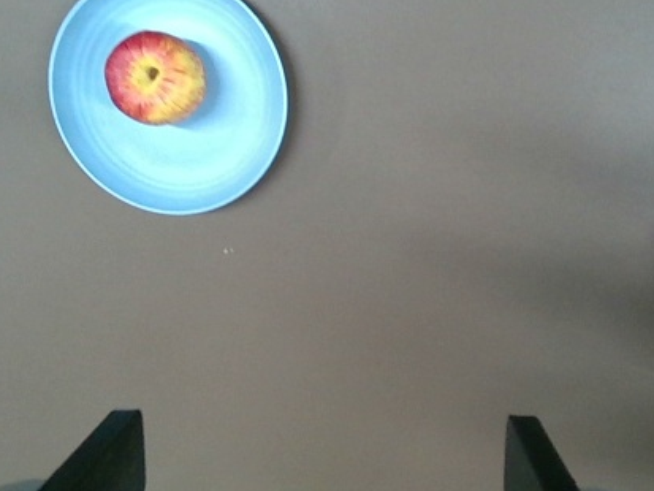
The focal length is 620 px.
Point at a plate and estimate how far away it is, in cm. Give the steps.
Position in the image: (195, 165)
Opposite edges: (49, 91), (287, 91)
Size in pixels = 287 - 49 = 238 px
Actual size ~ 19.9 cm
Distance from the camera = focal length * actual size / size in pixels = 620 * 19.9 / 238 = 51.8 cm
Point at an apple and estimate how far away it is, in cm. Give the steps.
Position in the image: (154, 68)
Opposite edges: (105, 77), (205, 77)
Size in pixels = 205 - 105 = 100 px
Actual size ~ 7.4 cm
Distance from the camera = focal length * actual size / size in pixels = 620 * 7.4 / 100 = 45.9 cm
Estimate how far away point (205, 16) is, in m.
0.496
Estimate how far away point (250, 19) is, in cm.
49.1
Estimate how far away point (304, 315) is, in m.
0.575
